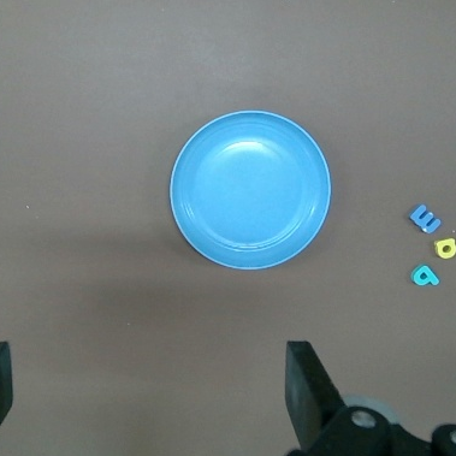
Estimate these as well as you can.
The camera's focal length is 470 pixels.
Question: Let's figure out how wide the blue plate @ x=252, y=179 is. Measure in millimetres.
Answer: 195 mm.

